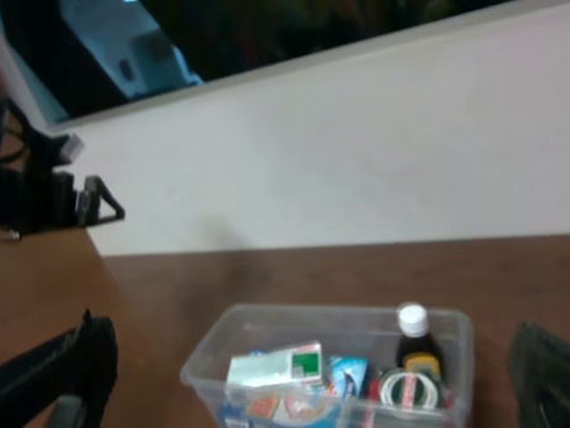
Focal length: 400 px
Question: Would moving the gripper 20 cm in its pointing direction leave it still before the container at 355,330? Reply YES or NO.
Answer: YES

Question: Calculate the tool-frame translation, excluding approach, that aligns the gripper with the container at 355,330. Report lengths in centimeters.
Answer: Right by 5.2 cm, down by 27.4 cm

